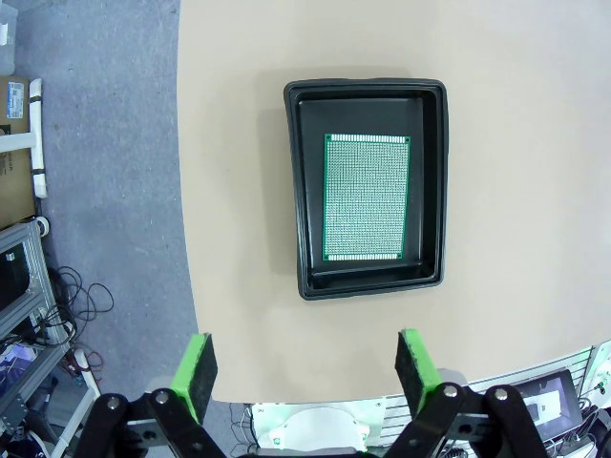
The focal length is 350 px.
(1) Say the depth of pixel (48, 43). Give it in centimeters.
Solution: 93.9 centimeters or so.
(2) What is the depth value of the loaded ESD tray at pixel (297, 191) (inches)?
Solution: It's 10.9 inches away.
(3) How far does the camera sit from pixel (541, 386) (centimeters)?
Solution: It's roughly 58.4 centimeters from the lens.
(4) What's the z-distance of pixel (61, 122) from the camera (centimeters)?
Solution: Somewhere near 104.4 centimeters.
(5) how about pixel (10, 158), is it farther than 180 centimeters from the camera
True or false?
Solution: false
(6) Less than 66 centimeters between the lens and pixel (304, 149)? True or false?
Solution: true
